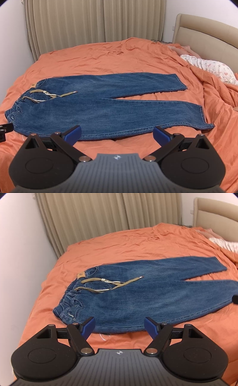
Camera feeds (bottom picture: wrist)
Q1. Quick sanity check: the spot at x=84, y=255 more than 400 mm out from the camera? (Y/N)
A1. Y.

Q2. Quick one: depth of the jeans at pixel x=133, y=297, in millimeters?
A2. The camera is 403 mm from the jeans at pixel x=133, y=297.

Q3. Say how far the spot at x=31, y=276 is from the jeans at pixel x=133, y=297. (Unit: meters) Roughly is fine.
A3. roughly 1.27 m

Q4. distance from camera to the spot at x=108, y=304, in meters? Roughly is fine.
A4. About 0.39 m from the camera.

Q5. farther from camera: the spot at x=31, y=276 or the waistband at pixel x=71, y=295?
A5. The spot at x=31, y=276 is the more distant one.

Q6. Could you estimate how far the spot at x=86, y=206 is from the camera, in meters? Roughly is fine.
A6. The camera is 1.22 m from the spot at x=86, y=206.

